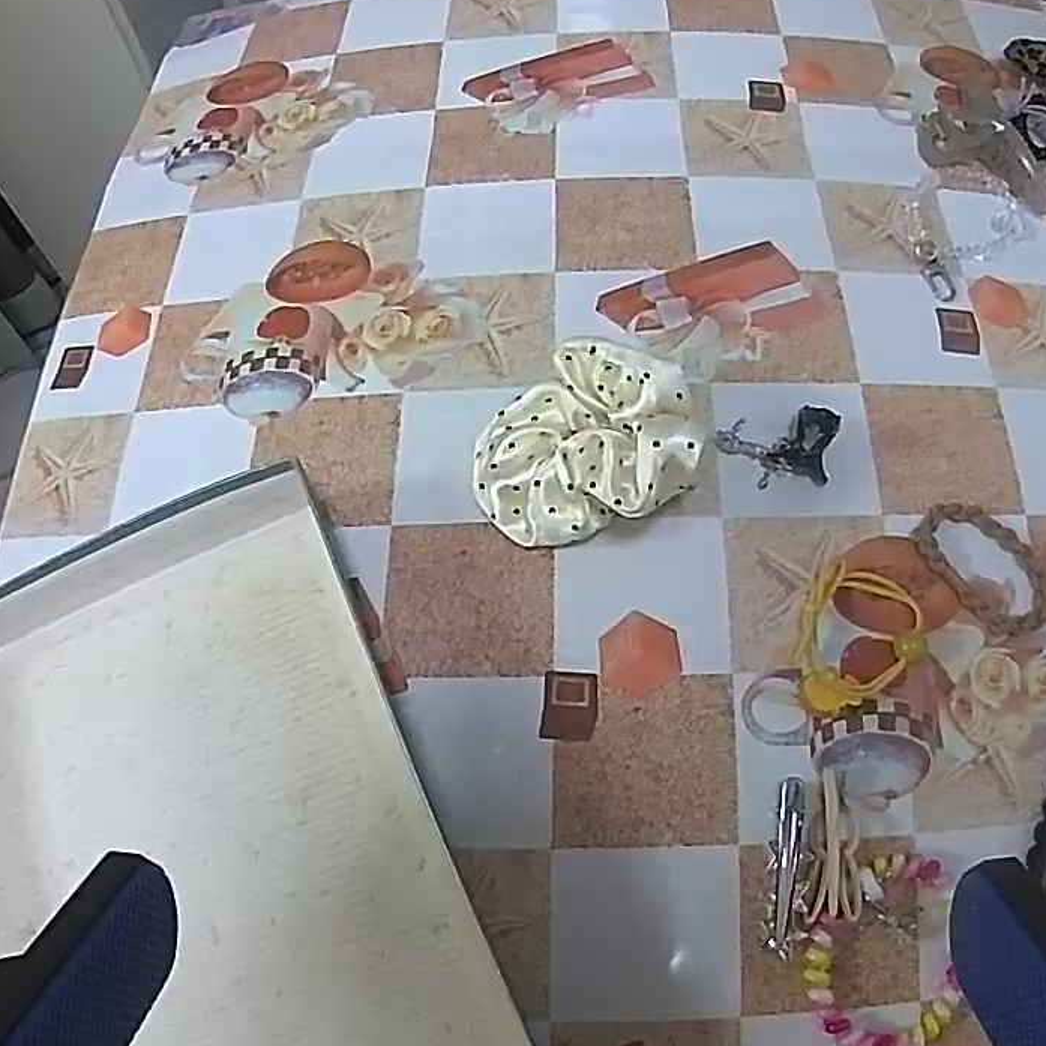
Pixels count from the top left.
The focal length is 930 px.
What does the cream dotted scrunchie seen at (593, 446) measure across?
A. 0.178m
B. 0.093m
B
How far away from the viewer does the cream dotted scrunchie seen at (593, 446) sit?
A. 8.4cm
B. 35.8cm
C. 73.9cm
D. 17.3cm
B
